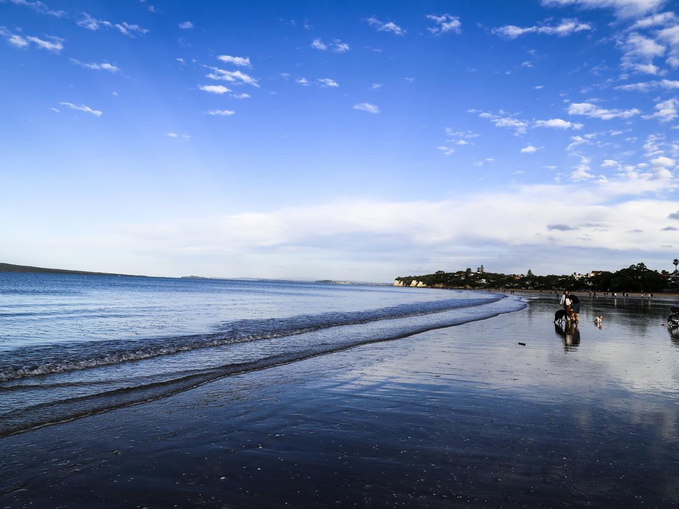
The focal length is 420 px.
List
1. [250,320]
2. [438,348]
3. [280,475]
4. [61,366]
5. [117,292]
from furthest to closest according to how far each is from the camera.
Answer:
1. [117,292]
2. [250,320]
3. [438,348]
4. [61,366]
5. [280,475]

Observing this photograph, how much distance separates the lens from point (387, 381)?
11.1m

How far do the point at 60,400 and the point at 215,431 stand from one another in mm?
4424

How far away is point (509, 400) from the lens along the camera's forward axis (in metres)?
8.98

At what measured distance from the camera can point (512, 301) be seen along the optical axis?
257 feet

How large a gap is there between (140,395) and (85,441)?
2958mm

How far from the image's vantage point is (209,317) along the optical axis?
31.1m

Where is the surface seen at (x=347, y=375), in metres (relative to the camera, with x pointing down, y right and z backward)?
(3.50, 0.23, -12.03)

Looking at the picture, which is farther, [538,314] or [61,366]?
[538,314]

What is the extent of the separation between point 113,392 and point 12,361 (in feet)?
17.9

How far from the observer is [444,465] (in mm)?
5602

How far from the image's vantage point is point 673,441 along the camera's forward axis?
6.49 m

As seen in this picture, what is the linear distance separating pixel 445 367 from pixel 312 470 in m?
8.29

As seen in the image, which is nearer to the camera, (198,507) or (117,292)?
(198,507)

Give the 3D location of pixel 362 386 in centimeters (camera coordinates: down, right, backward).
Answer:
(337, 60, -1059)

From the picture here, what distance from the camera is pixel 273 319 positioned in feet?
96.7

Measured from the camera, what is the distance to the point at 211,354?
605 inches

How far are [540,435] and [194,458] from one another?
5403mm

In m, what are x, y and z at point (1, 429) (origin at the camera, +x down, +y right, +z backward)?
(3.03, -5.83, -7.33)

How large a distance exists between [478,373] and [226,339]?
11.4 meters

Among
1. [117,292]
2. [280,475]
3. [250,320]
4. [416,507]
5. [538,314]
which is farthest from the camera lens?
[117,292]

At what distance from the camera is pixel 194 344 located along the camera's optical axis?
1731 centimetres

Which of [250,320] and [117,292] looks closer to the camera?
[250,320]
